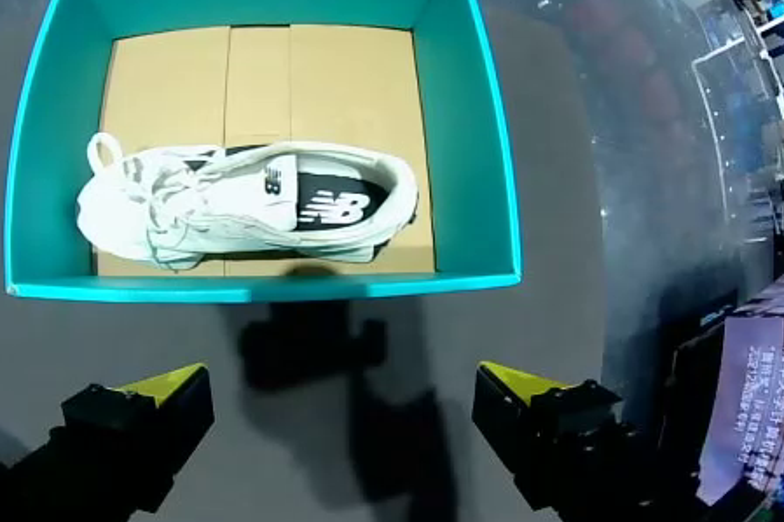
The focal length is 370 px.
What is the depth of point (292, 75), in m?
0.360
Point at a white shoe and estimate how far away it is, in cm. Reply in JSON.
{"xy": [233, 206], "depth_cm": 24.7}
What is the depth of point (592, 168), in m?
0.431
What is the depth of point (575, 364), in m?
0.402
